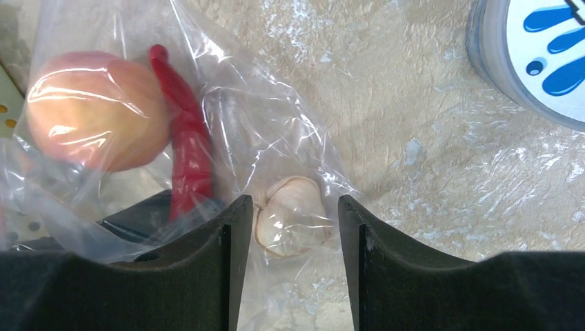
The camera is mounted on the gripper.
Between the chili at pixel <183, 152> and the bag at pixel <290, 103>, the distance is 70 mm.
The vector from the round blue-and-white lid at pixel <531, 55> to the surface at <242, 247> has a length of 111 mm.
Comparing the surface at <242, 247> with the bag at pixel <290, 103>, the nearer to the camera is the surface at <242, 247>.
